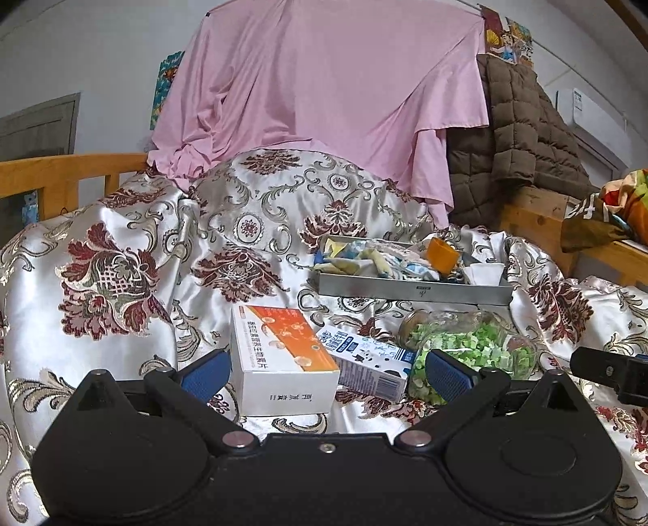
Depth to the orange-and-white medicine box at x=283, y=360, please. [centimeters] Just the number.

22.4

Depth reading at the grey metal tray at x=409, y=287, in centimeters? Just the number.

46.4

Can you tell how far the blue-and-white milk carton at x=365, y=364 is from the camera, in centimeters? Just the number.

28.4

